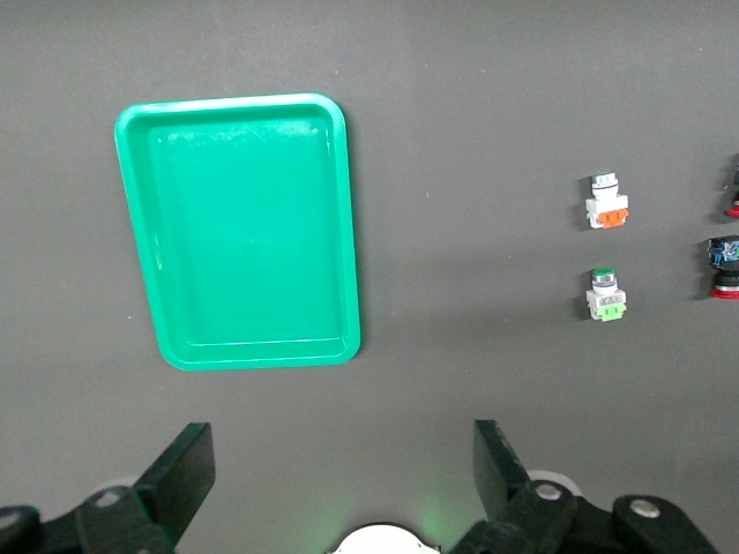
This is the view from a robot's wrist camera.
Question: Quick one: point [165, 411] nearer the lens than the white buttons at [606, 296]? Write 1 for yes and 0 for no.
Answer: 0

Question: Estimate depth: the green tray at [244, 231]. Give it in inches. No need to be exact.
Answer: about 22 inches

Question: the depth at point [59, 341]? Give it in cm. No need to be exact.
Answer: about 61 centimeters

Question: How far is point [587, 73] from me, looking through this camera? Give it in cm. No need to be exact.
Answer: about 51 centimeters

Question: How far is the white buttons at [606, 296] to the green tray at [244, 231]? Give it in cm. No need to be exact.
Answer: about 46 centimeters

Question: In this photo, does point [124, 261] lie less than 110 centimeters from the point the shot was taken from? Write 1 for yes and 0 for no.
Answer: 1

